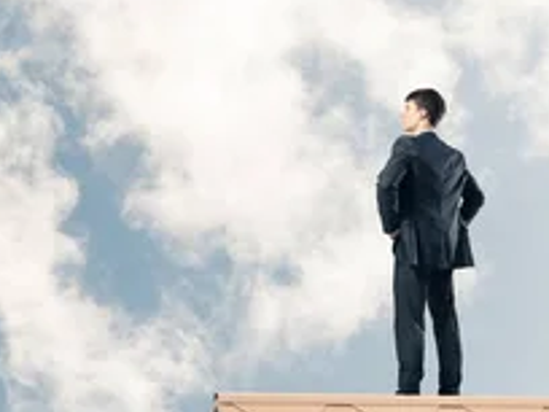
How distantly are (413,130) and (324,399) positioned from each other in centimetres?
327

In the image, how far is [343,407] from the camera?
10.3 metres

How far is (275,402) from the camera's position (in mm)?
10020

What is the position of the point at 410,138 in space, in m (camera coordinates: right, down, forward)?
(1.18, -0.60, 12.59)

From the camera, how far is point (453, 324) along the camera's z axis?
12649 mm

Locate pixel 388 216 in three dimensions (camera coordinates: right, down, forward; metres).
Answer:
(0.98, 0.09, 12.46)

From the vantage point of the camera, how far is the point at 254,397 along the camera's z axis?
9.96 metres

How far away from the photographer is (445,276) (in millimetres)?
12690

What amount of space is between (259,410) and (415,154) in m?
3.50

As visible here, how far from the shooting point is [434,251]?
12497mm

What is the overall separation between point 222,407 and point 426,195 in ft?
11.6

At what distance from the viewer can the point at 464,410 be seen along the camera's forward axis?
10.8 m

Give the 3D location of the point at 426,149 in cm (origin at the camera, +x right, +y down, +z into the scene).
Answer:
(132, -50, 1255)

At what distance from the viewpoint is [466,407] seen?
35.5 feet

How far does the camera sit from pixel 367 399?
1046cm
